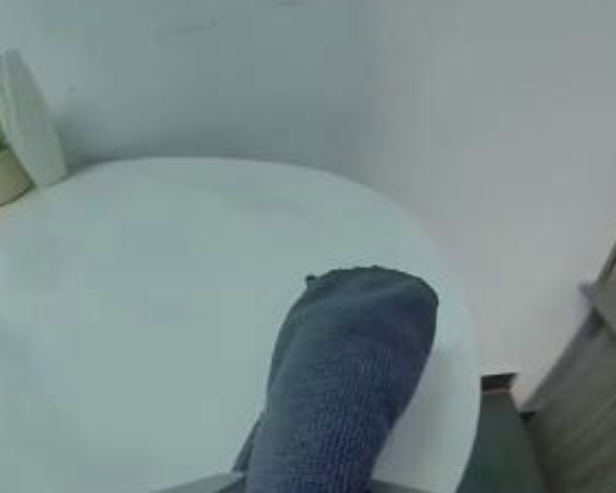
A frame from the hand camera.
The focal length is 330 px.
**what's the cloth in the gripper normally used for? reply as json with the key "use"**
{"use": "wiping and drying surfaces"}

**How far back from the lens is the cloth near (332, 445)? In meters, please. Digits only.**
0.074

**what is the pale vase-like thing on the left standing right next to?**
a beige pot

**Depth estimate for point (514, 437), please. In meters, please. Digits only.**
0.797

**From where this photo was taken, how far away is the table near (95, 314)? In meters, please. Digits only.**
0.193

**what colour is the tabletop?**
white

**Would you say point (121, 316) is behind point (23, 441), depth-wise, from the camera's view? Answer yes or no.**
Yes

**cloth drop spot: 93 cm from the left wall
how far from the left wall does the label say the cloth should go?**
93 cm

